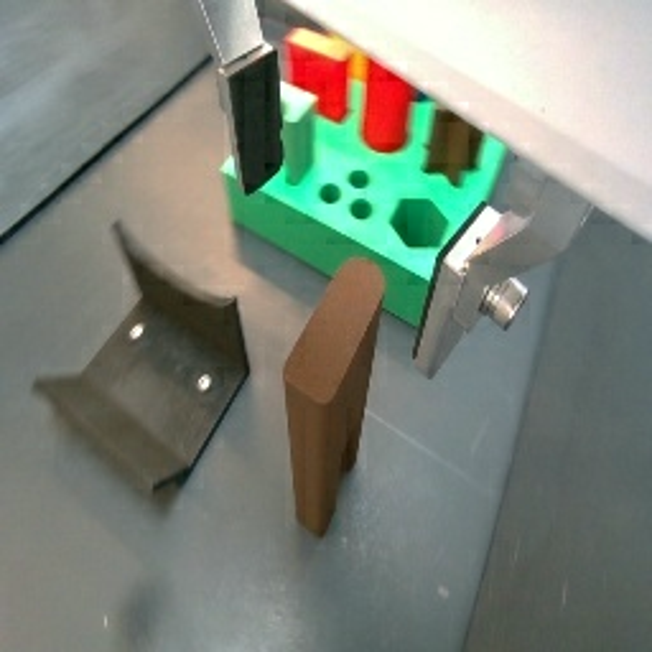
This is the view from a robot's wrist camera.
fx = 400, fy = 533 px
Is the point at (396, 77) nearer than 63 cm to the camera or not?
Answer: yes
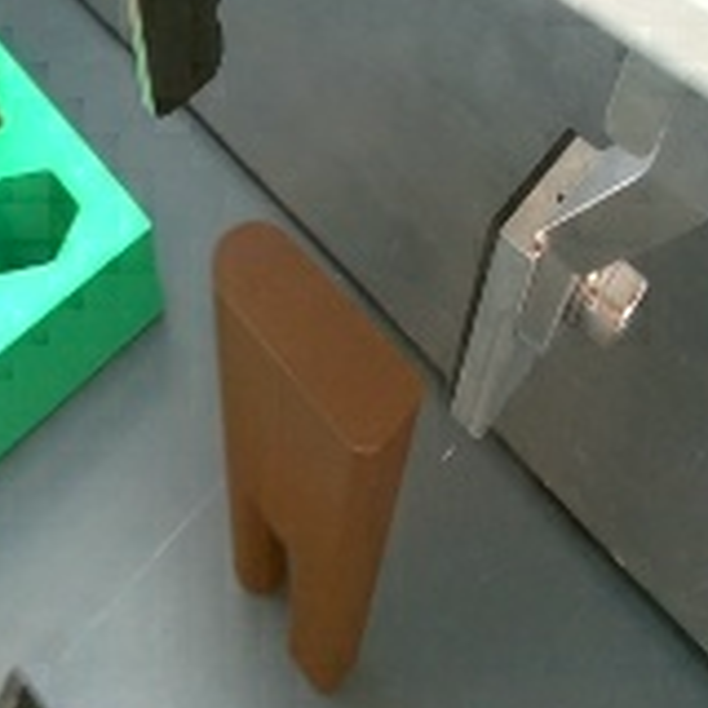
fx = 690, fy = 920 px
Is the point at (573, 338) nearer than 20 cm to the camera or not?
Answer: no
